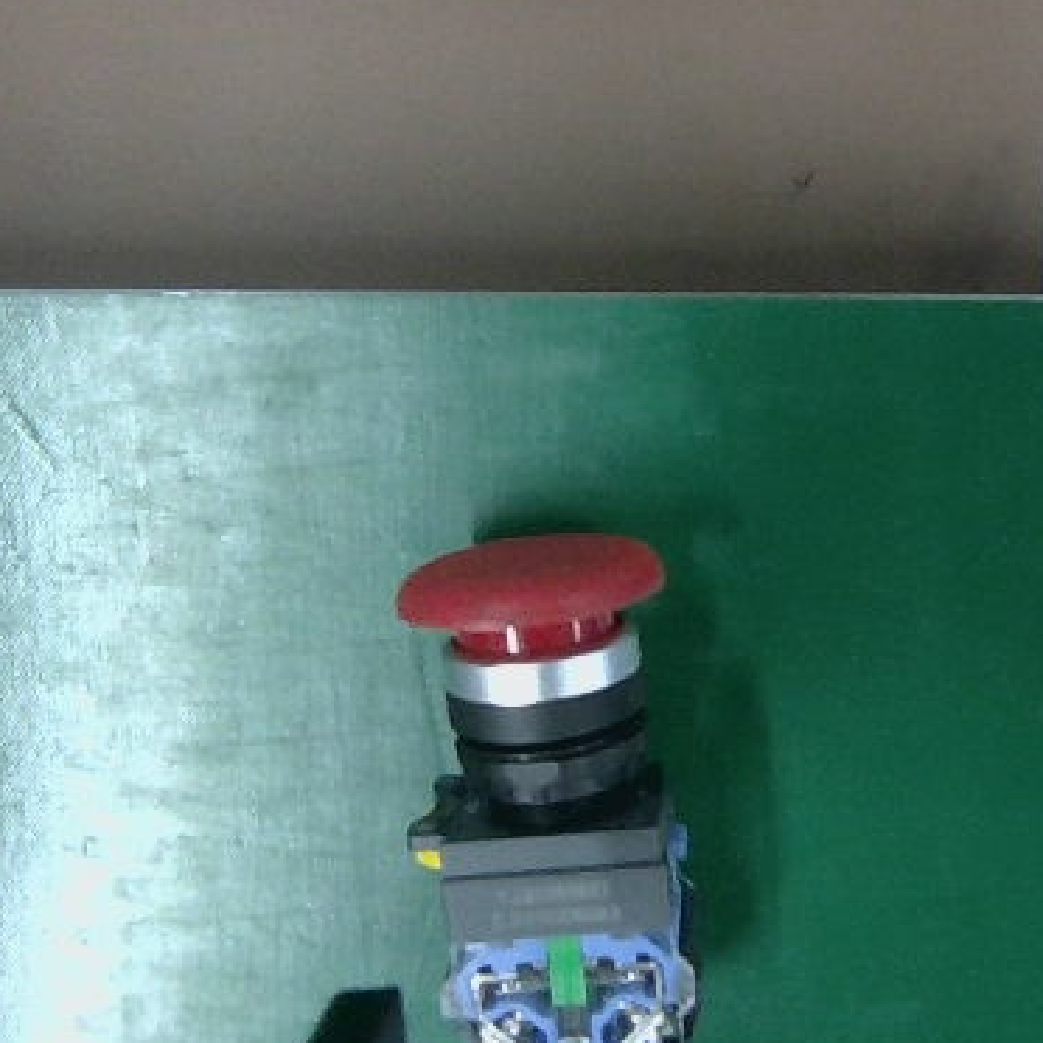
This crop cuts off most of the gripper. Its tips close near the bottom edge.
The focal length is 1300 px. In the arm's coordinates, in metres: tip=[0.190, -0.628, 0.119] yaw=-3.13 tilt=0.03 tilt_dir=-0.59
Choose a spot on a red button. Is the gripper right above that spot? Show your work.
Red button: at (528, 598)
Going straight down, the gripper lands at: (780, 870)
Offset right in the image ≈ -0.035 m
Offset up in the image ≈ 0.049 m
Image right, in the arm's axes = (cos(yaw), sin(yaw)) = (cos(-3.13), sin(-3.13)) = (-1.000, -0.012)
Image up, in the arm's axes = (-sin(yaw), cos(yaw)) = (0.012, -1.000)
Move = offset right × image right + offset up × image up = -0.035 × (-1.000, -0.012) + 0.049 × (0.012, -1.000) = (0.036, -0.049) m
Goal = tip + move = (0.190, -0.628) + (0.036, -0.049) = (0.226, -0.677) m
Distance to move = √(0.036² + (-0.049)²) = 0.061 m
Lined up (within 0.02 m)? 0.061 ≥ 0.02, so no
